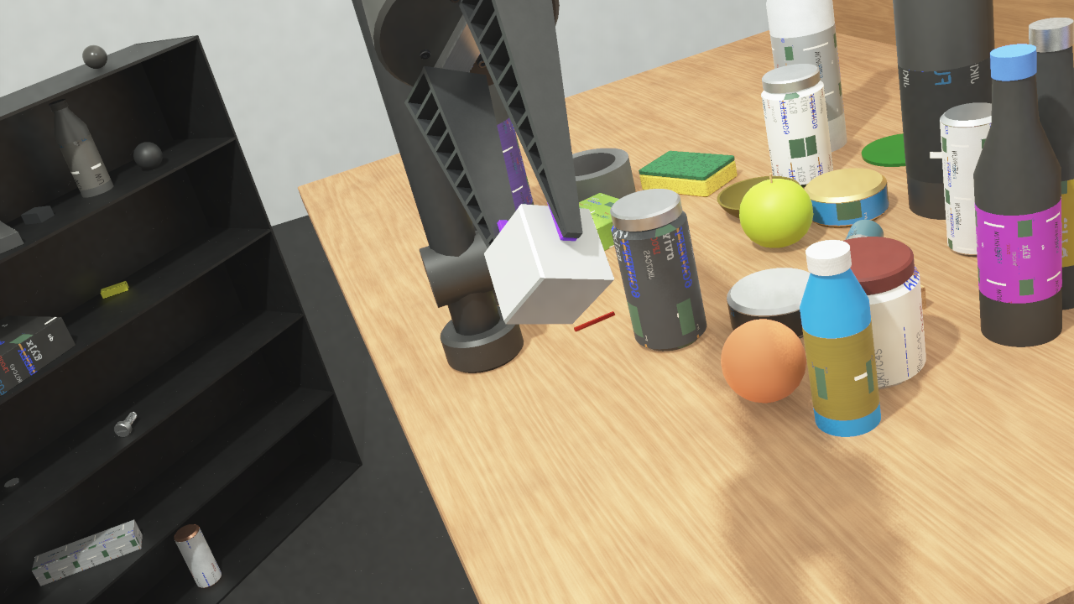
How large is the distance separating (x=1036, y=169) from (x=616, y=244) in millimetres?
336

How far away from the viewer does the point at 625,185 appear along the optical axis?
1261mm

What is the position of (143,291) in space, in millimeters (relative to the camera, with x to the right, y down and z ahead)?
(-770, -21, 1989)

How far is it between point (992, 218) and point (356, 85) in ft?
11.551

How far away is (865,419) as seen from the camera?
2.464 ft

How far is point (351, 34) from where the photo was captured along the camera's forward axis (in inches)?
155.60

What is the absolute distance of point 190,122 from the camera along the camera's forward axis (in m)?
2.104

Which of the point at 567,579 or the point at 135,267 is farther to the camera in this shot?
the point at 135,267

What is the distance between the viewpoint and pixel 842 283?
2.330ft

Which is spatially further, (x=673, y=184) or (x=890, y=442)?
(x=673, y=184)

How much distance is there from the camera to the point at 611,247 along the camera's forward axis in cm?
115.8

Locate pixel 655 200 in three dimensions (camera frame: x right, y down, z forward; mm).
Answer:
(104, -88, 888)

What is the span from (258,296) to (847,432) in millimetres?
1757

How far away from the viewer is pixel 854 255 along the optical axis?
79.2cm

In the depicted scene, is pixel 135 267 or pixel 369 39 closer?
pixel 369 39

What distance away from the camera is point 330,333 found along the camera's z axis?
3117 mm

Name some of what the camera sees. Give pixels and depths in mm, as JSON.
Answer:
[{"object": "can", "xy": [847, 197], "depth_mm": 1046}, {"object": "ball", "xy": [763, 361], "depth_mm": 781}]

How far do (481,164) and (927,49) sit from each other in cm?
67.4
